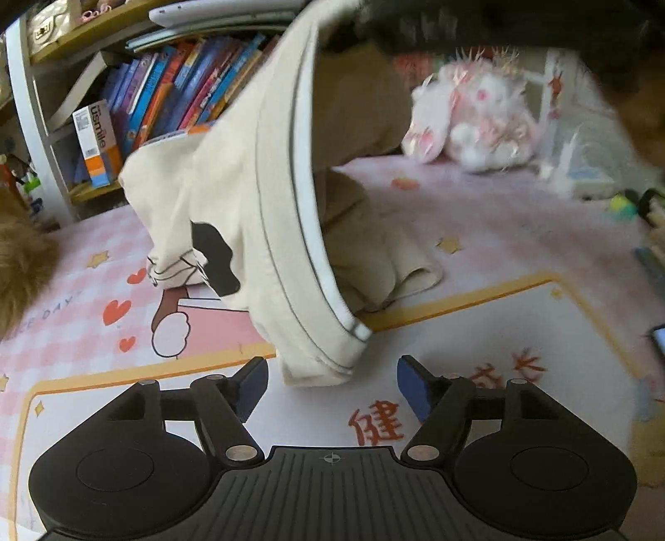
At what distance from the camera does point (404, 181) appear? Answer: 38.8 cm
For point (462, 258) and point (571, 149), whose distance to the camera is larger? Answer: point (571, 149)
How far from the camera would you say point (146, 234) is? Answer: 33.7 cm
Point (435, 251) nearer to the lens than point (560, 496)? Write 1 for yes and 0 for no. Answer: 0
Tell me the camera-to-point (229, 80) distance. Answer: 39.8 cm
